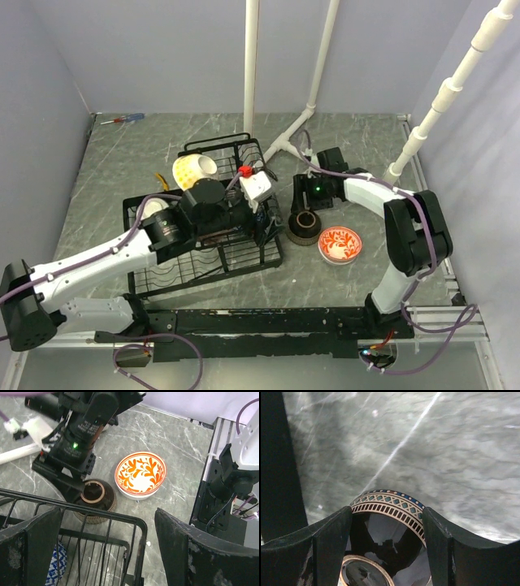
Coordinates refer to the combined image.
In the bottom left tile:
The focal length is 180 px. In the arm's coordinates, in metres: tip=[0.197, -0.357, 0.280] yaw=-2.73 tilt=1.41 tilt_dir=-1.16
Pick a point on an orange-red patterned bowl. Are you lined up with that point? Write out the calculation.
Orange-red patterned bowl: pixel (141, 473)
Going straight down, the gripper lands at: (108, 558)
Gap right in the image ≈ 0.077 m
Gap up in the image ≈ 0.200 m
Image right, in the arm's axes = (cos(yaw), sin(yaw)) = (cos(-2.73), sin(-2.73)) = (-0.916, -0.400)
Image up, in the arm's axes = (-sin(yaw), cos(yaw)) = (0.400, -0.916)
Move = gap right × image right + gap up × image up = 0.077 × (-0.916, -0.400) + 0.200 × (0.400, -0.916) = (0.009, -0.214) m
Target = tip + move = (0.197, -0.357) + (0.009, -0.214) = (0.206, -0.571) m
Distance to move = √(0.009² + (-0.214)²) = 0.214 m
Lined up (within 0.02 m)? 0.214 ≥ 0.02, so no
